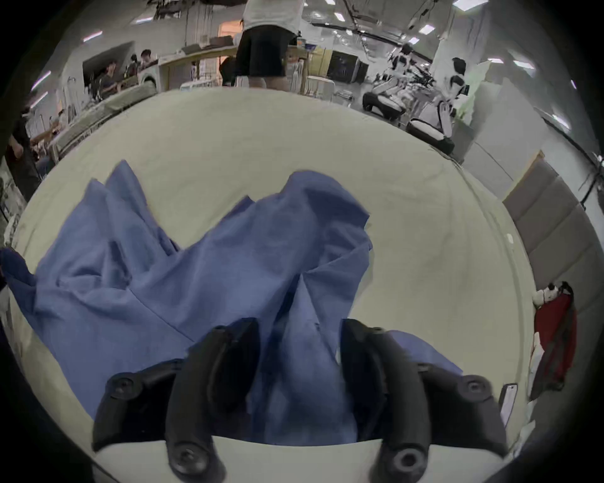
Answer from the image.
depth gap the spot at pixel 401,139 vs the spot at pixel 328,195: 27.3 centimeters.
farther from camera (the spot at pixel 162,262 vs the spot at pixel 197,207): The spot at pixel 197,207.
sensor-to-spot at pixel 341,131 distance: 35.6 centimeters.
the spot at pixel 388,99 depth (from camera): 220.1 centimeters.
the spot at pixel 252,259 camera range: 13.7 centimeters.
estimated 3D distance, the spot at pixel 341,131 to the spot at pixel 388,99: 317.6 centimeters.
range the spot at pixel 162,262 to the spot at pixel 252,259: 8.5 centimeters.
